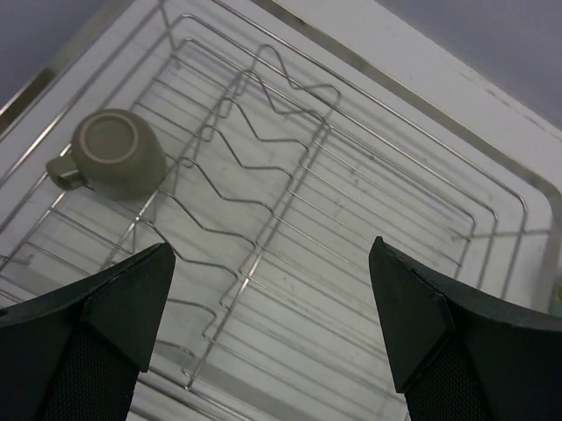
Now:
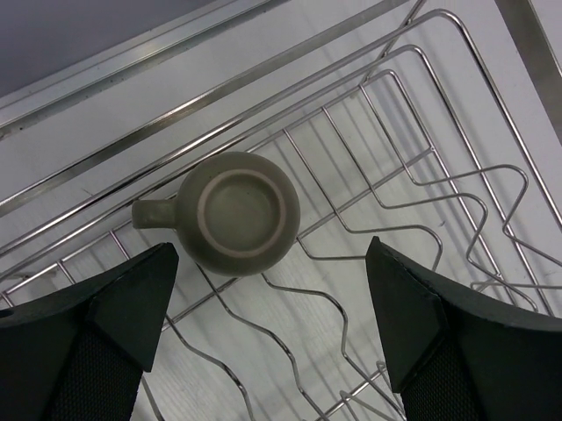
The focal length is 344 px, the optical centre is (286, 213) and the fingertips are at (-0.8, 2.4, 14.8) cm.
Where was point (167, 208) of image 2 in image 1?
[67, 161]
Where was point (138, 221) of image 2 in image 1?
[53, 177]
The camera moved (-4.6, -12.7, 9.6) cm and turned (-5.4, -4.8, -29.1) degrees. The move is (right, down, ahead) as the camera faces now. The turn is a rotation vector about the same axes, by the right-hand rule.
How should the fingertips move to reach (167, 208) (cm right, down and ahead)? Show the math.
In image 1: (67, 161)
Lens distortion: small
Corrected for the turn = (67, 161) rotated by (5.4, 4.8, 29.1) degrees = (157, 39)
Parallax in y = 39 - 208 = -169 px
Pixels from centre = 39 - 213 = -174 px
Depth = (focal length * move down - pixels from centre * move ahead) / parallax = (344 * (-12.7) - (-174) * 9.6) / (-169) = (-4368.8 - (-1670.4)) / (-169) = -2698.4 / (-169) = 16.0 cm
Right of the camera = (x - centre x) * depth / focal length = (167 - 286) * 16.0 / 344 = -5.5 cm
Down from the camera = (y - centre y) * depth / focal length = (208 - 213) * 16.0 / 344 = -0.2 cm
From the fingertips = (right, down, depth) - fingertips = (-5.5, -0.2, 16.0) - (-0.8, 2.4, 14.8) = (-4.7, -2.6, 1.2) cm
If I closed now, would that point be between the fingertips? no
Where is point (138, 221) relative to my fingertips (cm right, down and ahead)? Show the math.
In image 1: (53, 177)
Lens distortion: small
Corrected for the turn = (53, 177) rotated by (5.4, 4.8, 29.1) degrees = (139, 47)
Parallax in y = 47 - 221 = -174 px
Pixels from centre = 47 - 213 = -166 px
Depth = (focal length * move down - pixels from centre * move ahead) / parallax = (344 * (-12.7) - (-166) * 9.6) / (-174) = (-4368.8 - (-1593.6)) / (-174) = -2775.2 / (-174) = 15.9 cm
Right of the camera = (x - centre x) * depth / focal length = (138 - 286) * 15.9 / 344 = -6.8 cm
Down from the camera = (y - centre y) * depth / focal length = (221 - 213) * 15.9 / 344 = 0.4 cm
From the fingertips = (right, down, depth) - fingertips = (-6.8, 0.4, 15.9) - (-0.8, 2.4, 14.8) = (-6.0, -2.0, 1.1) cm
If I closed now, would that point be between the fingertips? no
